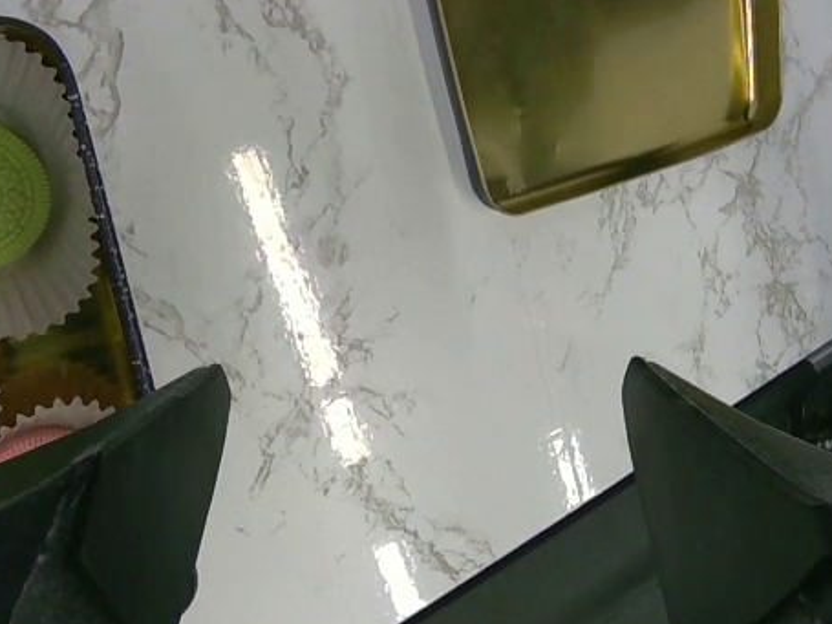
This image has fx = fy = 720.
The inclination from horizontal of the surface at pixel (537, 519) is 0 degrees.
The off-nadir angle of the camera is 30 degrees.
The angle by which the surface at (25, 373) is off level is 13 degrees.
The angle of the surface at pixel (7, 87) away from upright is 31 degrees.
